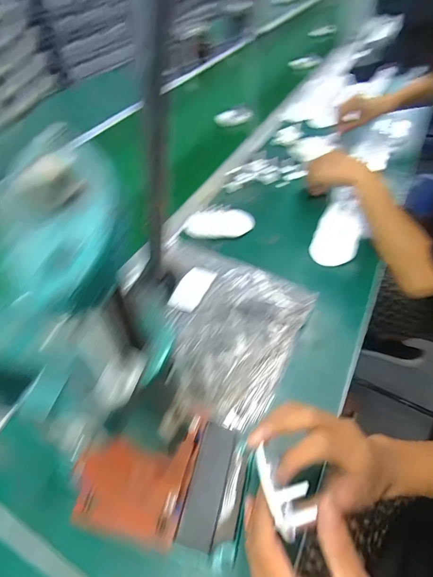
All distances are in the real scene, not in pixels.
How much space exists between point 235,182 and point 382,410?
82.0 centimetres

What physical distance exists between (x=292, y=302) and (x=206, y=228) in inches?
8.84

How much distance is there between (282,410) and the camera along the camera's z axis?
0.952 ft

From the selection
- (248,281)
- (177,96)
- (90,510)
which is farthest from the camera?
(177,96)

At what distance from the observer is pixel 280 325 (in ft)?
1.47

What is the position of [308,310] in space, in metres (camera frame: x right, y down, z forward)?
(0.130, 0.032, 0.470)

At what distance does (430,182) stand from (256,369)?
4.912 ft

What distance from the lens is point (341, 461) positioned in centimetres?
25.5

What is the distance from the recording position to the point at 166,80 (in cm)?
125.3

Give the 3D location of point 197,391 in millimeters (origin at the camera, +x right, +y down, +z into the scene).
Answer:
(-22, 122, 395)

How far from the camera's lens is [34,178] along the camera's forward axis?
3.35 inches

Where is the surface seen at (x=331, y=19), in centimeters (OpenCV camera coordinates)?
(70.5, -165.5, 205.5)

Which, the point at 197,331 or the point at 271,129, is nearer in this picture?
the point at 197,331

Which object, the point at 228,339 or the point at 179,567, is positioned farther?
the point at 228,339

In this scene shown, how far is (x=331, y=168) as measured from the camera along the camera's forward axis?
0.58 meters

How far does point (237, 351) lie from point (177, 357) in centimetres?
7.5

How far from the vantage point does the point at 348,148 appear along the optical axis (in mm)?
787

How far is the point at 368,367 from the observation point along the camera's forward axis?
996mm

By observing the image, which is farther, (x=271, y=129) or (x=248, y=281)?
(x=271, y=129)

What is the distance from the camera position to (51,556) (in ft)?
0.99

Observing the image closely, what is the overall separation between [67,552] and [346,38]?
6.235ft

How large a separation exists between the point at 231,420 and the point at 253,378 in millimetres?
58

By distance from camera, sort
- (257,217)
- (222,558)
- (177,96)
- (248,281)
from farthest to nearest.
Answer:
(177,96) → (257,217) → (248,281) → (222,558)
